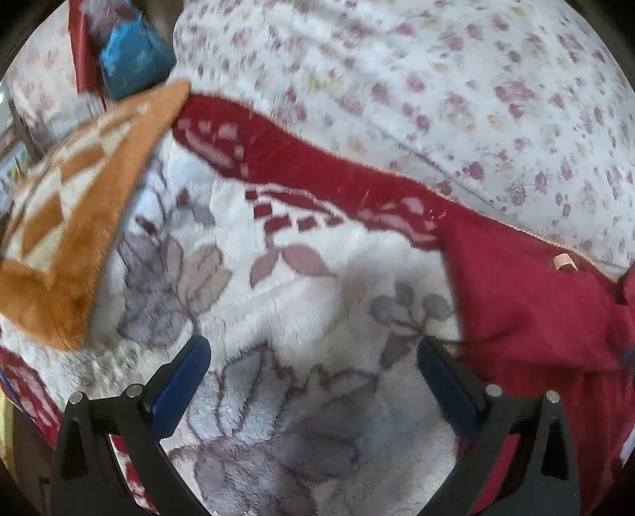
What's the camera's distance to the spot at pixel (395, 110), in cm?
26.4 cm
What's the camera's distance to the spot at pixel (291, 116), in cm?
31.8 cm
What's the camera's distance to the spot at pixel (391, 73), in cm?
24.6 cm
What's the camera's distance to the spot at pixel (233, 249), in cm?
23.5 cm
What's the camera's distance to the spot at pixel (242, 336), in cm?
17.2 cm
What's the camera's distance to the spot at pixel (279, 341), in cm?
16.8 cm
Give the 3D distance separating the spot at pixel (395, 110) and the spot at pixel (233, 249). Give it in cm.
27.1 cm
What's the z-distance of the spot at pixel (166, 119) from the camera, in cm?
21.7 cm
